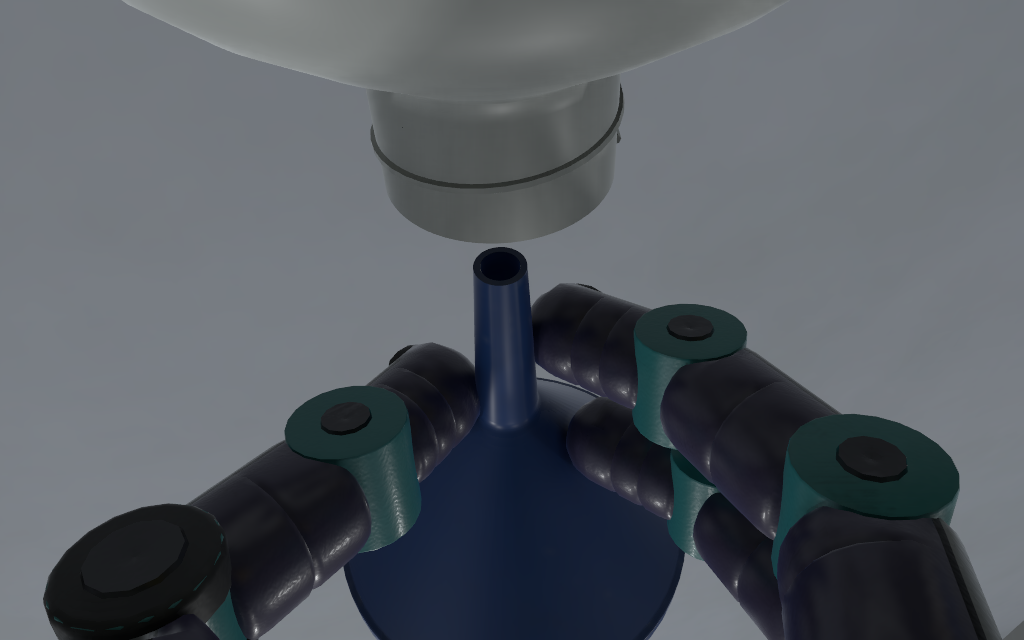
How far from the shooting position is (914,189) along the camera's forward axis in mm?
485

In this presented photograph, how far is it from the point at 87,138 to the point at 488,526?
0.292 m

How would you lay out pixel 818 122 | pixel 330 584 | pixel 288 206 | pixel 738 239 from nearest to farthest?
pixel 288 206 < pixel 818 122 < pixel 738 239 < pixel 330 584

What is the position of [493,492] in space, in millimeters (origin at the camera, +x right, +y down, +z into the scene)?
(-3, 26, 117)

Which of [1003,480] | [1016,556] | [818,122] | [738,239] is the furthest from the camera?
[1016,556]

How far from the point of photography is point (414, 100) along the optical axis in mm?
72

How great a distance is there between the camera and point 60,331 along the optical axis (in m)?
0.396

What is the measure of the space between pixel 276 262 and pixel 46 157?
0.361ft

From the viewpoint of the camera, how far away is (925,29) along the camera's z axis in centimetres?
39.9

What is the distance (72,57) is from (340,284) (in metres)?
0.163

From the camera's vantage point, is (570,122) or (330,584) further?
(330,584)

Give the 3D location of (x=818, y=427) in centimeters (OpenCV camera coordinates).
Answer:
(3.0, 1.1, 7.7)

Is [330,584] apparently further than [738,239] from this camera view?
Yes

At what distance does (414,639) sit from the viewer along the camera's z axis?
127 mm

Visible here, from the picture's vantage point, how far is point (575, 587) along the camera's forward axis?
123mm

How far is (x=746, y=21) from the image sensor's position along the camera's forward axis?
64 millimetres

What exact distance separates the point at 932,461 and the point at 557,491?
58 mm

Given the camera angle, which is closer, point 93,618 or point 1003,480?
point 93,618

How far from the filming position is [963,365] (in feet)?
2.169

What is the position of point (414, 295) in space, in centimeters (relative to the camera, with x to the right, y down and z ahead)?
(-5.5, -1.4, 44.1)

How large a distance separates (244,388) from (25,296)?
12.4cm

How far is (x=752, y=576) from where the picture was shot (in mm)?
91

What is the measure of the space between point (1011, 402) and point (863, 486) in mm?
799
